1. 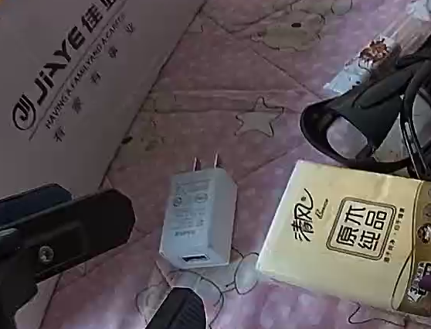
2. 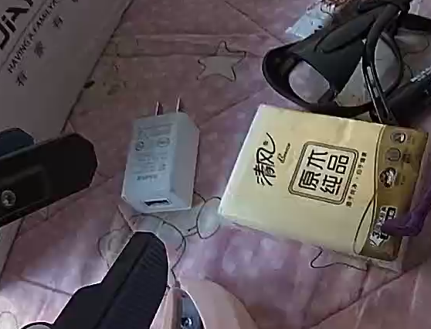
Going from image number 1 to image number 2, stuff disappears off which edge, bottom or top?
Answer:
top
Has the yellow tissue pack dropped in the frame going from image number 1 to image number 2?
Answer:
no
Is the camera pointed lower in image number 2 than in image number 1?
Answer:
yes
